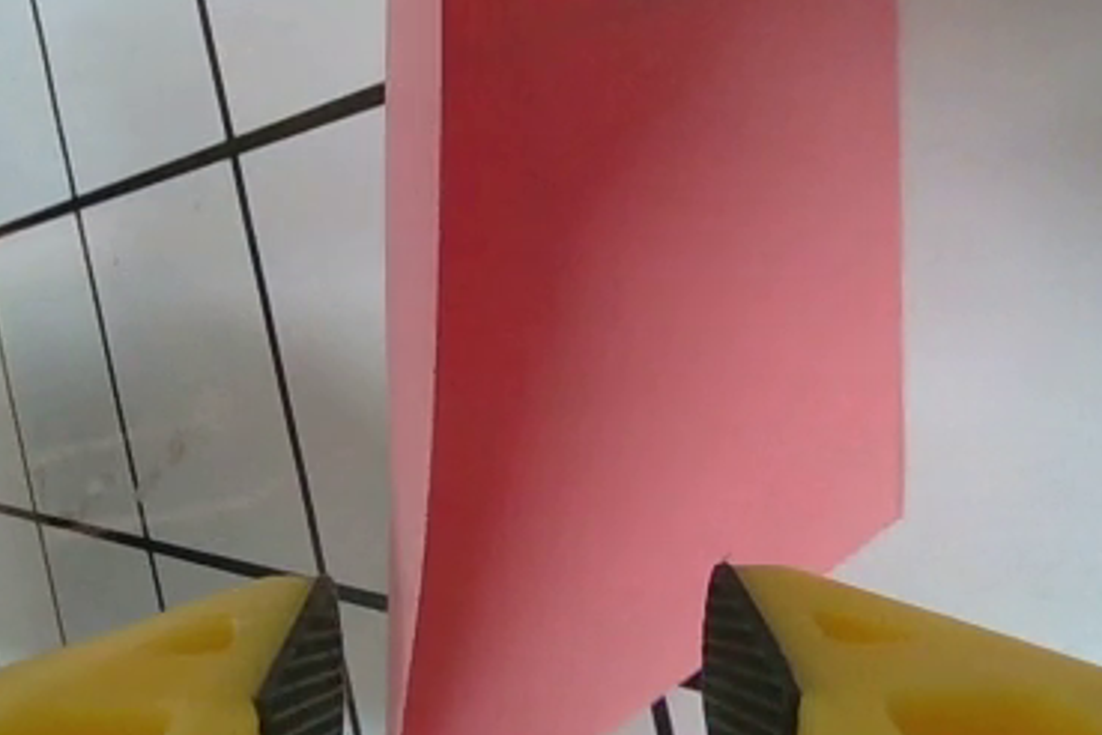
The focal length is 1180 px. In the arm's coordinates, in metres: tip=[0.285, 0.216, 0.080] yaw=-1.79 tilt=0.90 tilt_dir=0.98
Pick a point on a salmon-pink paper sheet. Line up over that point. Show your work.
Salmon-pink paper sheet: pixel (649, 294)
Where the gripper would land: (974, 417)
Offset right in the image ~ -0.049 m
Offset up in the image ~ 0.007 m
Image right, in the arm's axes = (cos(yaw), sin(yaw)) = (cos(-1.79), sin(-1.79)) = (-0.217, -0.976)
Image up, in the arm's axes = (-sin(yaw), cos(yaw)) = (0.976, -0.217)
Move = offset right * image right + offset up * image up = -0.049 * (-0.217, -0.976) + 0.007 * (0.976, -0.217) = (0.017, 0.046) m
New position = tip + move = (0.285, 0.216) + (0.017, 0.046) = (0.302, 0.262) m
Length of the move = sqrt(0.017**2 + 0.046**2) = 0.049 m
Lined up before the move (within 0.02 m)? 0.049 >= 0.02, so no
